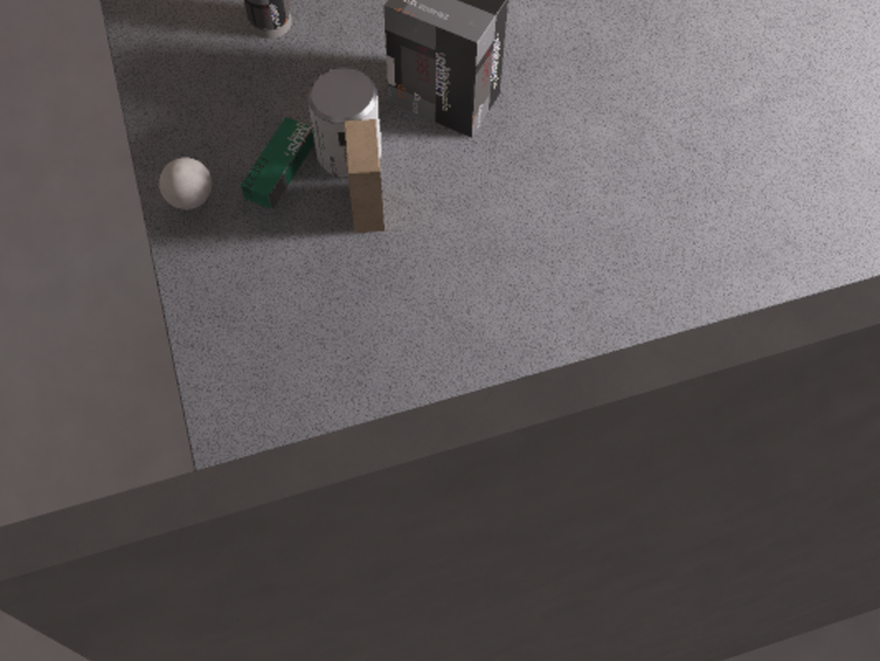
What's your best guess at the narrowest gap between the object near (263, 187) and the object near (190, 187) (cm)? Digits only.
3
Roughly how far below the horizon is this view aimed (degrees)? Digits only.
64
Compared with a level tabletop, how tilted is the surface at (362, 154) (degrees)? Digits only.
0
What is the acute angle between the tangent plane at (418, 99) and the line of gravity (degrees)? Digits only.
0
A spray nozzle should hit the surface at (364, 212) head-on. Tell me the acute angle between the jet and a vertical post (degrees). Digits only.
90
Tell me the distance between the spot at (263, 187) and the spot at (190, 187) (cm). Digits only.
8
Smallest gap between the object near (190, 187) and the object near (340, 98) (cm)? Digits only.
12
